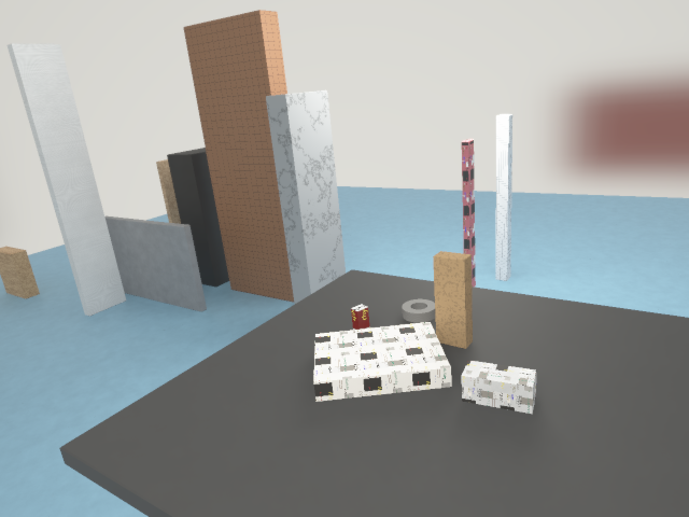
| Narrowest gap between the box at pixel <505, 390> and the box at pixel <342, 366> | 0.9 in |
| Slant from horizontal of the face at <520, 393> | 90° |
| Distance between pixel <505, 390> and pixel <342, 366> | 9.1 in |
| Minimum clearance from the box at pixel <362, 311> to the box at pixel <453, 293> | 4.8 in |
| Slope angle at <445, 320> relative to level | 90° |
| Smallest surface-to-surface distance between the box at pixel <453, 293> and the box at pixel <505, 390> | 4.1 in |
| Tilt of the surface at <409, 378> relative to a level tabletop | 90° |
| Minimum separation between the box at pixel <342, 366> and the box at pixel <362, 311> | 1.0 in |
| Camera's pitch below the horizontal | 19° |
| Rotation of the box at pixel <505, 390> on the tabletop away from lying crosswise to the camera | 26° |
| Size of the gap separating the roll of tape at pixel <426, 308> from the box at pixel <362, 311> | 3.3 in |
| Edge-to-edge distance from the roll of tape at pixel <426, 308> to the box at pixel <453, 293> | 2.4 in |
